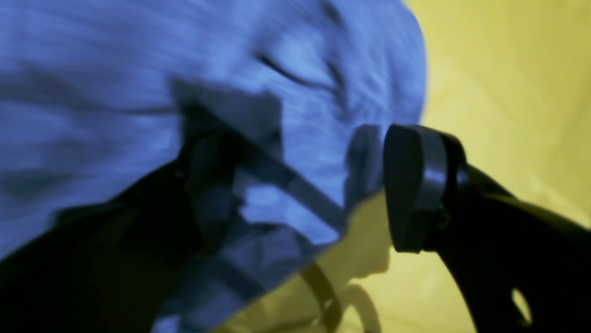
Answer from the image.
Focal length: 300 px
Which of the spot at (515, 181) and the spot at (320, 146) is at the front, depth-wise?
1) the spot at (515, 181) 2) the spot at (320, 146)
2) the spot at (320, 146)
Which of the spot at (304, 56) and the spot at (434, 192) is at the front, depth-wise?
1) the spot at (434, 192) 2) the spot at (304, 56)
1) the spot at (434, 192)
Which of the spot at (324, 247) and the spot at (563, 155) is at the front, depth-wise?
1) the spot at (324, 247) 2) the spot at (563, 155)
1) the spot at (324, 247)
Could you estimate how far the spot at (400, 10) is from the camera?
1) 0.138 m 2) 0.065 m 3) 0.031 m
1) 0.138 m
